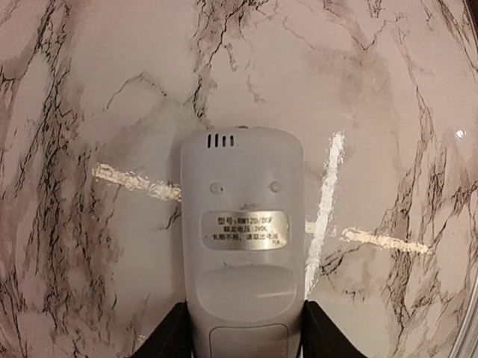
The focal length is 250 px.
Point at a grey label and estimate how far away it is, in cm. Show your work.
Position in the image: (226, 230)
Edge pixels: (202, 230), (288, 230)
Size in pixels = 288 − 202 = 86 px
Physical size ≈ 2.8 cm
Distance = focal length × physical size / size in pixels = 250 × 2.8 / 86 = 8.1 cm
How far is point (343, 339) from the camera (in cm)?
6.1
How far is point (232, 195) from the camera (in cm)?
7.8
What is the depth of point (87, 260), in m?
0.094
